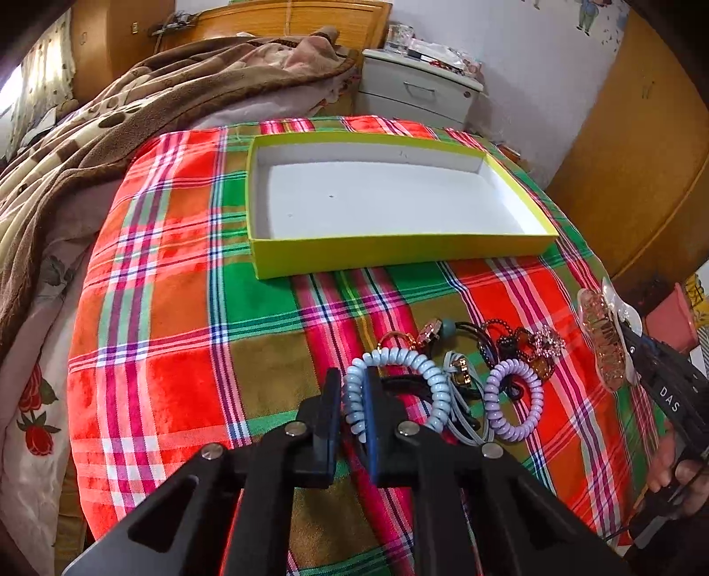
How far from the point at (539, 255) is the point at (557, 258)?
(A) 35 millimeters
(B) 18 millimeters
A
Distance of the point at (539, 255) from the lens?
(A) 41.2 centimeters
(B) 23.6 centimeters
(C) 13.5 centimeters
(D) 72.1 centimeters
B
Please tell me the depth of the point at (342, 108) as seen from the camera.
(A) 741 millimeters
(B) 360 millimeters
A
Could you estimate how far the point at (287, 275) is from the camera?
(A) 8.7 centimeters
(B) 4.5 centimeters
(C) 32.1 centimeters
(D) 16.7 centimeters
D
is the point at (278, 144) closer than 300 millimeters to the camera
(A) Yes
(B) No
A
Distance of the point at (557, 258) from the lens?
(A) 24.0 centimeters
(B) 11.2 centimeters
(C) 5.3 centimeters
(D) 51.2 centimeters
A
